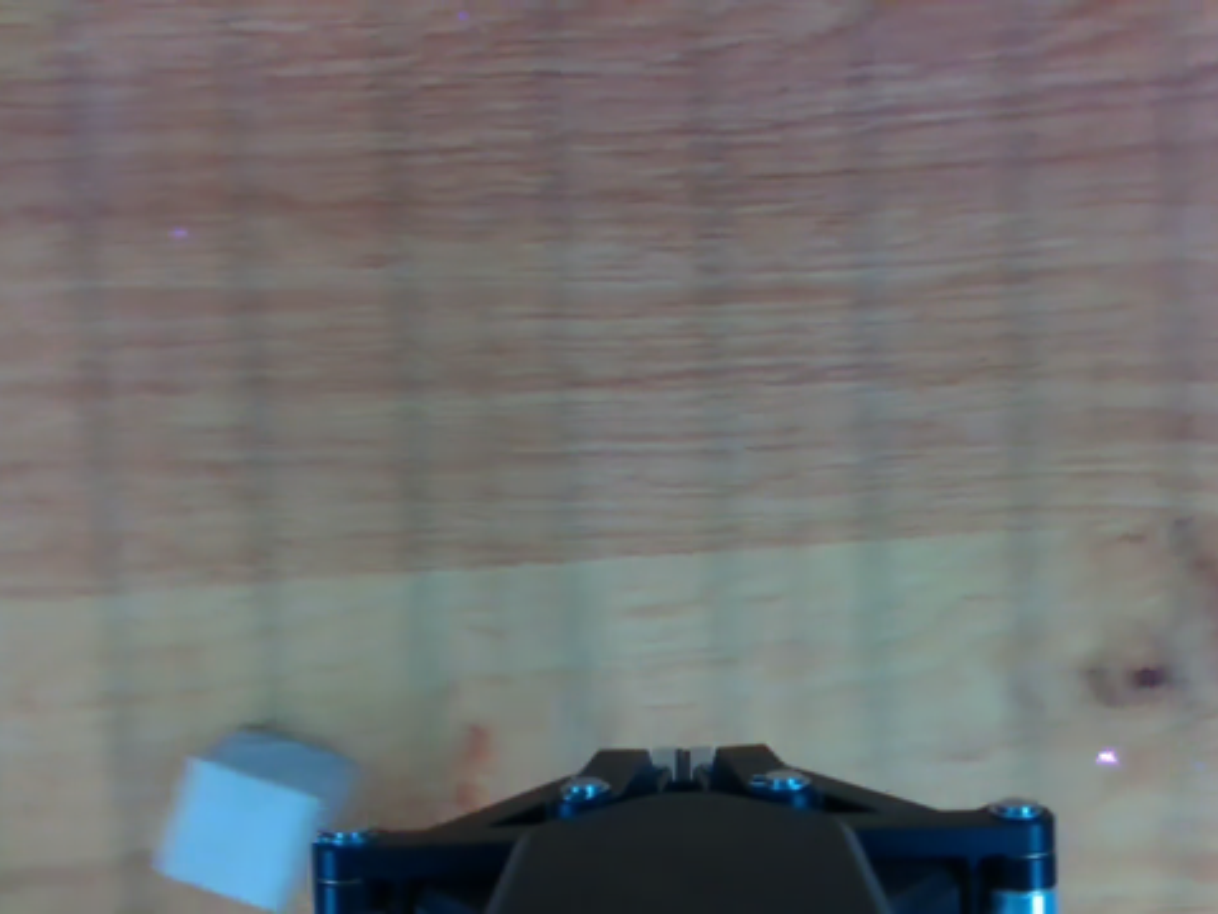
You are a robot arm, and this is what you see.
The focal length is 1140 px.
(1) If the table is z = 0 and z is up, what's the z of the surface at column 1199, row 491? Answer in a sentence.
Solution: Its height is 0.0 in.
